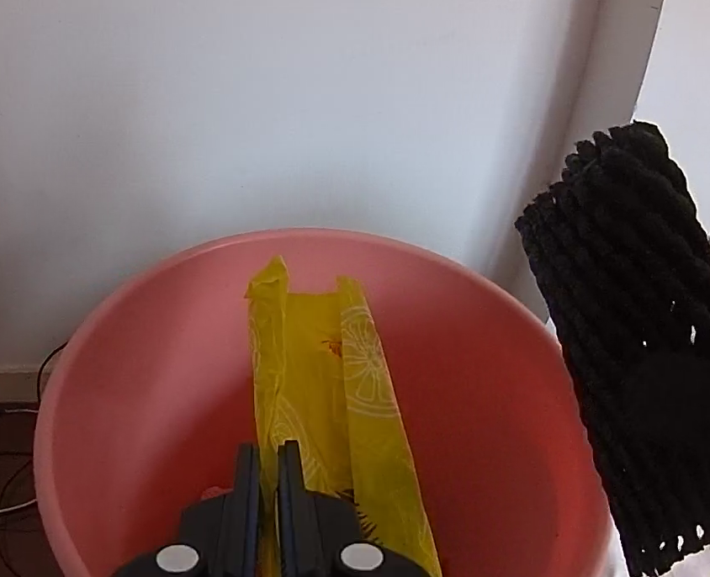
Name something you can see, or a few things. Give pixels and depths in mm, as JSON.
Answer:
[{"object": "pink basin", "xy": [140, 363], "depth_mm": 218}, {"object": "yellow plastic bag", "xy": [341, 397], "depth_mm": 131}]

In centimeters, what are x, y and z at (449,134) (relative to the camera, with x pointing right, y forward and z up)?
(11.9, 60.7, 18.7)

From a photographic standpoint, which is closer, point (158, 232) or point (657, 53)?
point (657, 53)

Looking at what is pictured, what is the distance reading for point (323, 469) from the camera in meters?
0.12

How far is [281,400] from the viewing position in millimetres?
125

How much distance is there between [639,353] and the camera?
0.10 m

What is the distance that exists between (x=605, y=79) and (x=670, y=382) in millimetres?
580

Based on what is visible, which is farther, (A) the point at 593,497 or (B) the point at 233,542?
(A) the point at 593,497

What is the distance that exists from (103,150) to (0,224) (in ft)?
0.57

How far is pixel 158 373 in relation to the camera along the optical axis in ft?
0.76

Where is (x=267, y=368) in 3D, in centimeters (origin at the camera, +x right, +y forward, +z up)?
(-2.2, 12.8, -2.0)

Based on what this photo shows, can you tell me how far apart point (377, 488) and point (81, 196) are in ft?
1.82

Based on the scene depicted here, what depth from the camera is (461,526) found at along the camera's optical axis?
26.5cm

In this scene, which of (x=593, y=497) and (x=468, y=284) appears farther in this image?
(x=468, y=284)

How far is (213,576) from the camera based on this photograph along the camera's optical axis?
0.07 m

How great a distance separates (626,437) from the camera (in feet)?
0.33

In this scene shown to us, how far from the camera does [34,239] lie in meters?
0.55

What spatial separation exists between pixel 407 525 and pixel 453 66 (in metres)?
0.55
